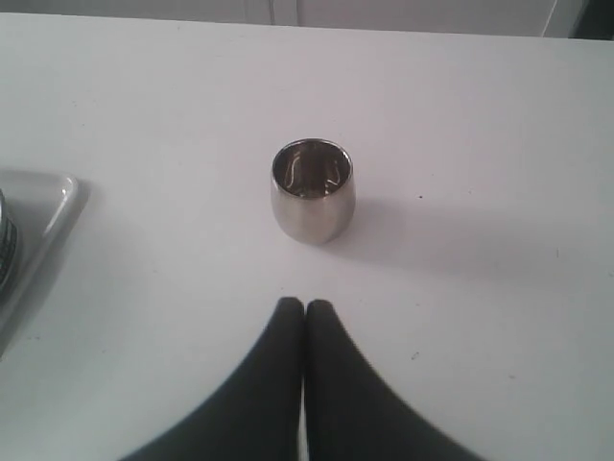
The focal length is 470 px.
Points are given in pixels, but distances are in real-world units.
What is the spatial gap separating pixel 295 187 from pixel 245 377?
1.209 ft

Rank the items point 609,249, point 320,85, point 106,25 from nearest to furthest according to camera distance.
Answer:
point 609,249 < point 320,85 < point 106,25

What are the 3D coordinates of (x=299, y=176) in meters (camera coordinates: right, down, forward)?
(-0.006, -0.031, 0.438)

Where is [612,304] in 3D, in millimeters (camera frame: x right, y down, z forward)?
(248, 77, 386)

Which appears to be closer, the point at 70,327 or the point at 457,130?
the point at 70,327

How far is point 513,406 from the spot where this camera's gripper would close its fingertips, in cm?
29.1

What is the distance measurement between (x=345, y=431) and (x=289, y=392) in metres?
0.014

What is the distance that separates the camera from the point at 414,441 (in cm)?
6.4

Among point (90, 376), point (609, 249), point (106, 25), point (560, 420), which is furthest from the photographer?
point (106, 25)

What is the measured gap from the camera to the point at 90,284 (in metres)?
0.430

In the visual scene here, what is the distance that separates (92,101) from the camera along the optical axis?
0.590 metres

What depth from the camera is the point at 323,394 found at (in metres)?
0.077

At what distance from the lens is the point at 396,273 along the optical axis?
41.6 cm

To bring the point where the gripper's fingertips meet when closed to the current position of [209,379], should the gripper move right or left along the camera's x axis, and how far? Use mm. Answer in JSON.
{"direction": "left", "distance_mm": 75}

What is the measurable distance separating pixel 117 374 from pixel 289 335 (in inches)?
13.20

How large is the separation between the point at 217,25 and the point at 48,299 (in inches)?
17.16

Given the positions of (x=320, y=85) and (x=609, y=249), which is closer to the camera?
(x=609, y=249)

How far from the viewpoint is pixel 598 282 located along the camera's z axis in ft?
1.307

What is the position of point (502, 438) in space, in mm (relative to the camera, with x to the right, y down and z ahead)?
(137, 159, 332)

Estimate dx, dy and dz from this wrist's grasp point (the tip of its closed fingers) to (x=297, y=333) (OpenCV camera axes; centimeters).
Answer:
(-0.1, -0.6, -2.3)

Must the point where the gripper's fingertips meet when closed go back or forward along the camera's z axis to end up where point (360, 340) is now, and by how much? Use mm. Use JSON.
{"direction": "forward", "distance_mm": 261}

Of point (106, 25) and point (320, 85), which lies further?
point (106, 25)

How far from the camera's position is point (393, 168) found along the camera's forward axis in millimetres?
490

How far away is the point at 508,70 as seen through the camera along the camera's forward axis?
1.876 ft

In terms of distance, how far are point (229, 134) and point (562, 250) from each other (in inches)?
13.98

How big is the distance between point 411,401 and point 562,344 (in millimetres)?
128

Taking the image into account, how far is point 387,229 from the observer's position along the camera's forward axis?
445mm
